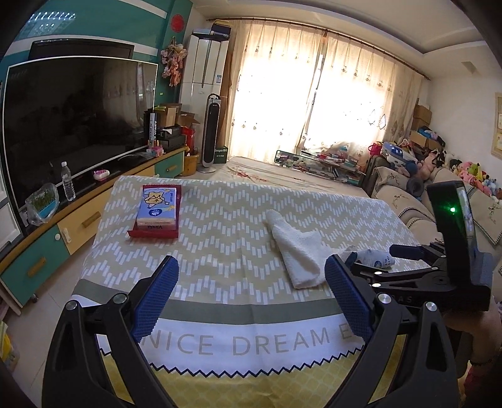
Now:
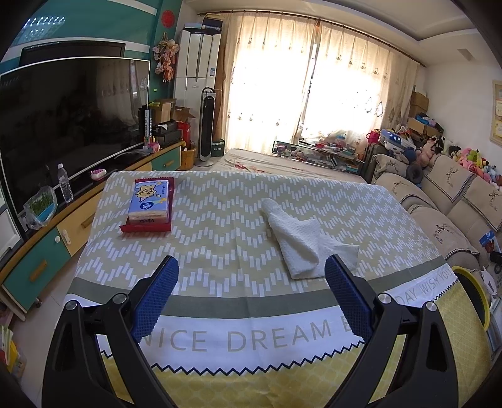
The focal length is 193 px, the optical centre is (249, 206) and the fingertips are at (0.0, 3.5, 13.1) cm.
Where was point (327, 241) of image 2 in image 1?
[328, 253]
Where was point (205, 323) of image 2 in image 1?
[212, 328]
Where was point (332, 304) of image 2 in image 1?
[331, 313]
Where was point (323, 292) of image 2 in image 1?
[323, 302]
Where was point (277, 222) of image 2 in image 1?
[280, 234]
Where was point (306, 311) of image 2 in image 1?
[306, 319]
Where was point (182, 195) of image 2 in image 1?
[189, 203]
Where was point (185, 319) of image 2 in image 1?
[192, 323]
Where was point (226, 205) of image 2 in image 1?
[231, 215]
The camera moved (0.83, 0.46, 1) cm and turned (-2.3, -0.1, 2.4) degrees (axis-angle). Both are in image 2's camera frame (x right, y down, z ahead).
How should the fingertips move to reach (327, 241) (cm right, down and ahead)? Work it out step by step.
Match in image 1: (328, 253)
Lens distortion: small
Corrected for the turn = (328, 253) rotated by (2.3, 0.1, -2.4) degrees = (329, 242)
Parallax in x = 329 - 327 = 2 px, too small to triangulate
Depth ~ 24.6 cm
Right of the camera ~ 10.7 cm
Down from the camera ~ 4.7 cm
Offset = (right, down, depth) - fingertips = (10.7, 4.7, 24.6) - (0.0, 3.5, 13.1) = (10.7, 1.2, 11.5) cm
If I closed now, would that point be between the fingertips? no
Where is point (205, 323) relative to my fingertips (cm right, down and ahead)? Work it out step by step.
Match in image 1: (212, 328)
Lens distortion: too large to triangulate
Depth ~ 14.0 cm
Right of the camera ~ -3.7 cm
Down from the camera ~ 9.9 cm
Offset = (right, down, depth) - fingertips = (-3.7, 9.9, 14.0) - (0.0, 3.5, 13.1) = (-3.7, 6.4, 0.9) cm
If I closed now, would that point be between the fingertips? no
